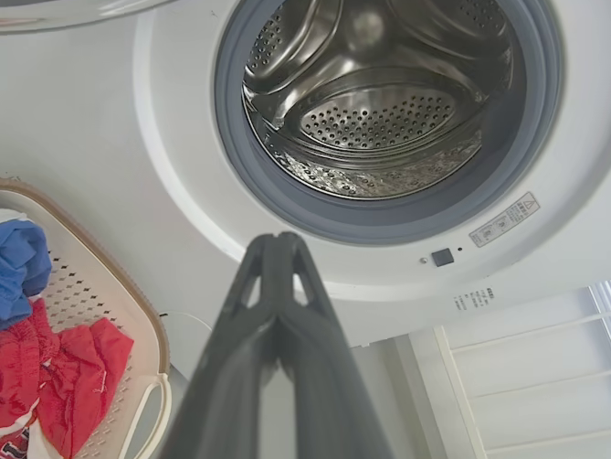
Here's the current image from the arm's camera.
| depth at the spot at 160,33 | 17.0 in |
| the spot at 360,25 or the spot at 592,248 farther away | the spot at 360,25 |
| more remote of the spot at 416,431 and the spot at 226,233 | the spot at 416,431 |
